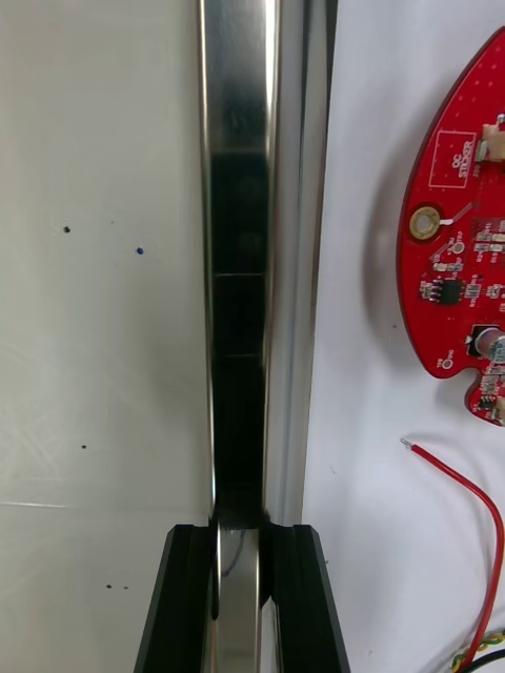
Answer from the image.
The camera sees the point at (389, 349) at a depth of 11 cm.
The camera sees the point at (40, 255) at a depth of 11 cm.
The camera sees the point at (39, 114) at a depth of 9 cm.
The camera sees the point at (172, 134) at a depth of 9 cm.
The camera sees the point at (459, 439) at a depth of 12 cm.
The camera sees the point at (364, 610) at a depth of 14 cm.
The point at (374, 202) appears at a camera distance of 10 cm.
